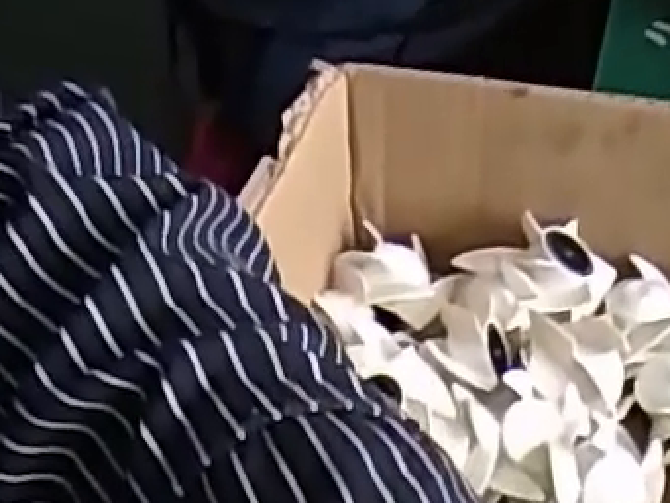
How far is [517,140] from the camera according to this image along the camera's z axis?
1.584 feet

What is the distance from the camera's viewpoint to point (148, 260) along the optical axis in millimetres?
249

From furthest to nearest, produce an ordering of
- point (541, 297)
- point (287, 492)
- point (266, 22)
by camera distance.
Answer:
point (266, 22) → point (541, 297) → point (287, 492)

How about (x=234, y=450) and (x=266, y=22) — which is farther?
(x=266, y=22)

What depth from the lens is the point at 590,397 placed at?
453 millimetres

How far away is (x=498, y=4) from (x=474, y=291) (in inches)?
18.54

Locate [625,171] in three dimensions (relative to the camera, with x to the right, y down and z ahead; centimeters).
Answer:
(11.0, -3.0, 47.7)

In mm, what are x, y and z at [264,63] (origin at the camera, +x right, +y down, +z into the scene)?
(-56, -151, 1042)

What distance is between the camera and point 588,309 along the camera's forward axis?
472 millimetres

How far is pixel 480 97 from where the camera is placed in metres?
0.473

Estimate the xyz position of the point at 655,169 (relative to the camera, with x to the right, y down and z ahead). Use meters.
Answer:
(0.121, -0.031, 0.474)

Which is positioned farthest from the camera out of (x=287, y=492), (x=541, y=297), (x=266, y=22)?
(x=266, y=22)

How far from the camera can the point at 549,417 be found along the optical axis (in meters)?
0.437

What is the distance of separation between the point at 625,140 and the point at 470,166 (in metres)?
0.061

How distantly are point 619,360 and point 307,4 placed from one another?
0.494m

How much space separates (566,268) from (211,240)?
0.224 metres

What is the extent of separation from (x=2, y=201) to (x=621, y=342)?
0.879 ft

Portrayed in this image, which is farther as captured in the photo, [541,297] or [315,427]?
[541,297]

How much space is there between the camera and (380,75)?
1.565 ft

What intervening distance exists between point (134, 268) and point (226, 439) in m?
0.045

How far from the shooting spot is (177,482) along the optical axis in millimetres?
222

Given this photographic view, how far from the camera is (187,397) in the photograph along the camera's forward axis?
23.2 centimetres
